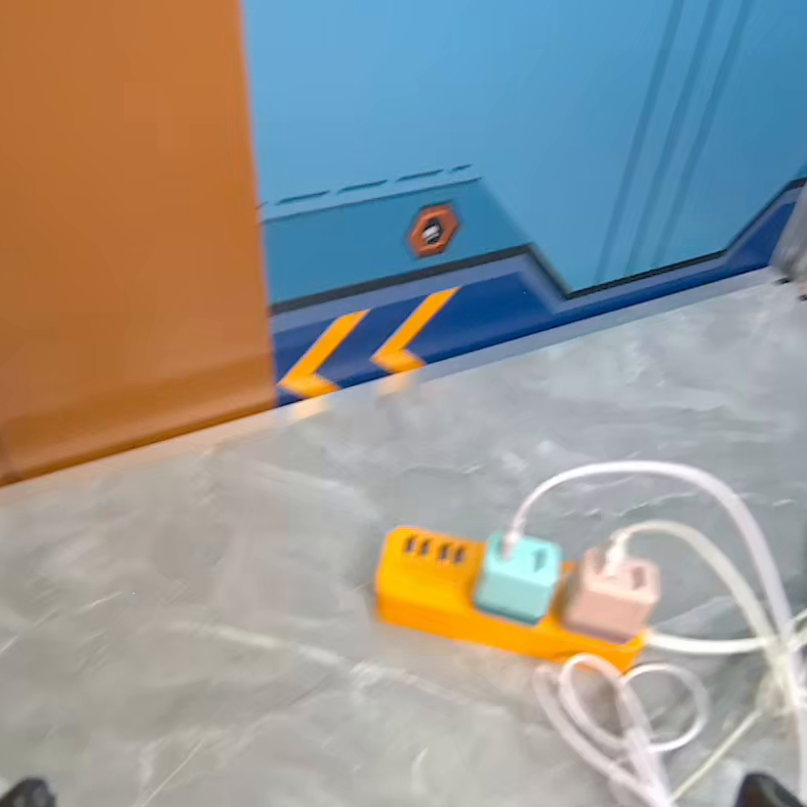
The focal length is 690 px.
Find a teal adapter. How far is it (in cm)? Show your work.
Location: (518, 571)
Opposite edges: (507, 619), (529, 536)
Size in pixels = sqrt((529 - 507)**2 + (619 - 536)**2) = 86 px
Actual size ~ 4.7 cm
Depth = focal length * actual size / size in pixels = 690 * 4.7 / 86 = 37.7 cm
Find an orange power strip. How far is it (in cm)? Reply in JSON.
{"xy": [426, 604], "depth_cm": 40.7}
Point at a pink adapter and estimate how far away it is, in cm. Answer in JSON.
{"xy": [609, 590], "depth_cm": 36.2}
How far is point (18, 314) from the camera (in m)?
0.430
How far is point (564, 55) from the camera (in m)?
0.488
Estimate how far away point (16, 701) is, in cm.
38.2
